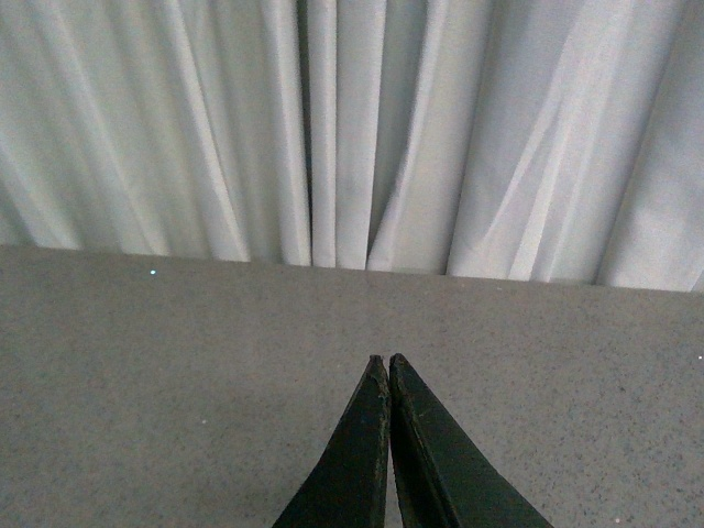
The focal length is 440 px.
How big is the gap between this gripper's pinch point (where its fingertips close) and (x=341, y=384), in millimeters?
321

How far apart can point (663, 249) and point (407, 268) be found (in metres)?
0.287

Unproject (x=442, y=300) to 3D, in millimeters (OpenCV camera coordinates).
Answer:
(105, 37, 510)

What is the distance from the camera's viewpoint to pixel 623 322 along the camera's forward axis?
18.46 inches

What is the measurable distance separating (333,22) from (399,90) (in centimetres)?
8.8

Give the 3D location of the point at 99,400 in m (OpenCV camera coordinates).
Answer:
(-0.230, 0.120, 0.396)

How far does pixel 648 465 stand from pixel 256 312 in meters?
0.388

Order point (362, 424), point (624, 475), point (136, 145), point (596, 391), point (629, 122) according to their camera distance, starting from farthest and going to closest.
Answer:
point (136, 145)
point (629, 122)
point (596, 391)
point (624, 475)
point (362, 424)

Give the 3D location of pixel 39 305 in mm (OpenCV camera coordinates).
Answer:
(-372, 43, 515)

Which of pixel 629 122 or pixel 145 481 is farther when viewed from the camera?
pixel 629 122

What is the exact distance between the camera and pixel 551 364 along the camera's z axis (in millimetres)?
422

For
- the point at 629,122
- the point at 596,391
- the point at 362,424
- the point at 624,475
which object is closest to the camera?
the point at 362,424

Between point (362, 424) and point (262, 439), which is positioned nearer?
point (362, 424)

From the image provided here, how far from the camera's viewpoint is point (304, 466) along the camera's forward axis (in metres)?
0.339

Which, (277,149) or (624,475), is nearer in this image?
(624,475)

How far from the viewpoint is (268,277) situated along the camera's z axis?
559mm

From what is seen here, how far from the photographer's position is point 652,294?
507mm

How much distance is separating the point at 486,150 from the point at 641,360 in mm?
256

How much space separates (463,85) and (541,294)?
0.835 feet

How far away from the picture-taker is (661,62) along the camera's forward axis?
0.398 metres

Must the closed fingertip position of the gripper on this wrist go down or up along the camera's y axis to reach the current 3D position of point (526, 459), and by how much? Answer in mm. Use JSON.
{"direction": "down", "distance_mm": 126}

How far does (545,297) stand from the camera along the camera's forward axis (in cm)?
50.8

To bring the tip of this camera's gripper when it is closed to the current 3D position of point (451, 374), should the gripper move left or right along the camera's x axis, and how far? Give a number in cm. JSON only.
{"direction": "right", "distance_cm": 8.6}

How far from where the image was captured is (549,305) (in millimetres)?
497

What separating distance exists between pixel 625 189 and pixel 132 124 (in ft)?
1.860

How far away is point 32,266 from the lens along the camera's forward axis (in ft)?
1.923

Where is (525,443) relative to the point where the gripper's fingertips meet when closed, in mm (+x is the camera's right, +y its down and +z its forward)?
(132, 118, 251)
